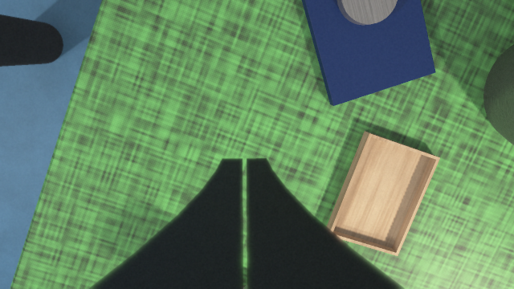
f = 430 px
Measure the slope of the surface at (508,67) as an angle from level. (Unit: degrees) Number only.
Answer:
79
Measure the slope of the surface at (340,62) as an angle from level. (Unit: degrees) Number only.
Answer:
0
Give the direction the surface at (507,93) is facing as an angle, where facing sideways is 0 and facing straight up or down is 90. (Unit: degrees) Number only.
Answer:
9
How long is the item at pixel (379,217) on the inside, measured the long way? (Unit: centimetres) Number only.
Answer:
7.7
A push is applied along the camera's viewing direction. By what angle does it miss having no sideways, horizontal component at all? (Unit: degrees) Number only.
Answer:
13
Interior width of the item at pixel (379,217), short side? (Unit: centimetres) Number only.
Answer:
5.4
